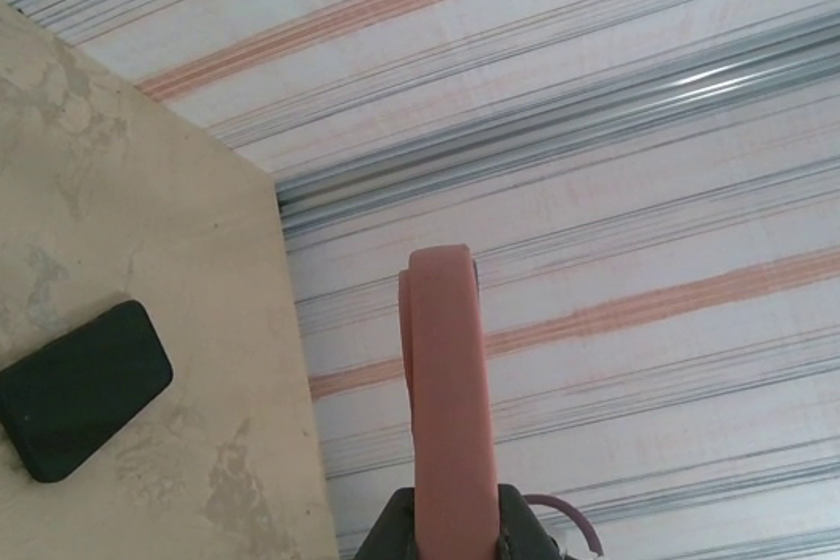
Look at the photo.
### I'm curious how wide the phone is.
7.4 centimetres.

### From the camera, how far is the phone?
37.9 centimetres.

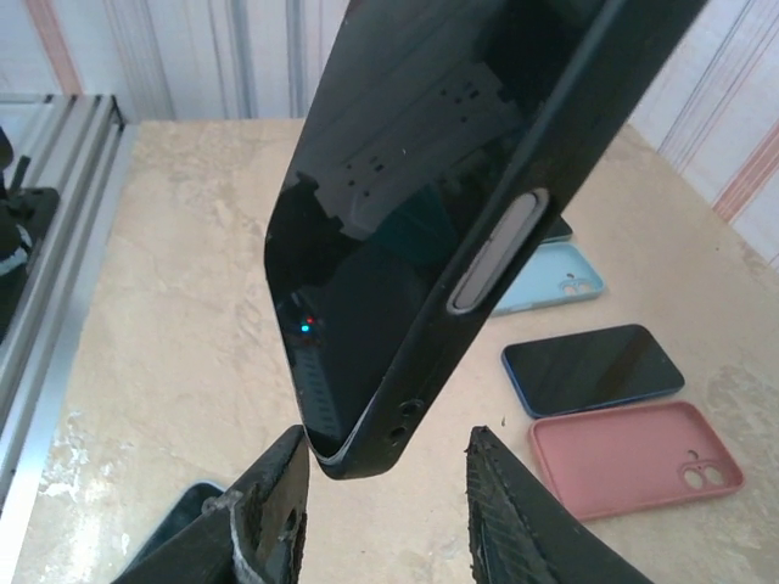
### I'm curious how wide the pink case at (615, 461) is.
7.8 centimetres.

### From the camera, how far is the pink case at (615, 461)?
35.7 centimetres.

